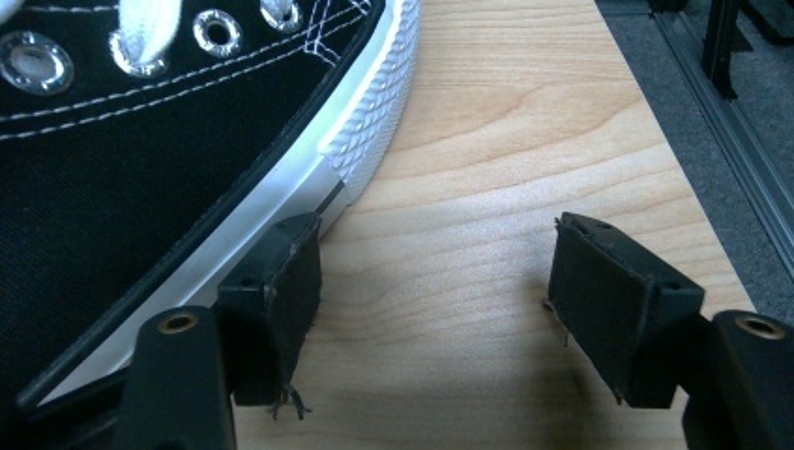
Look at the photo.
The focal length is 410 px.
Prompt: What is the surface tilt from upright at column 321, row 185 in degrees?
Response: ~9°

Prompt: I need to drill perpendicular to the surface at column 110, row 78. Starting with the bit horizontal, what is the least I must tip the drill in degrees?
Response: ~43°

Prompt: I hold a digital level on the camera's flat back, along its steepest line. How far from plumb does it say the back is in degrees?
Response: ~61°

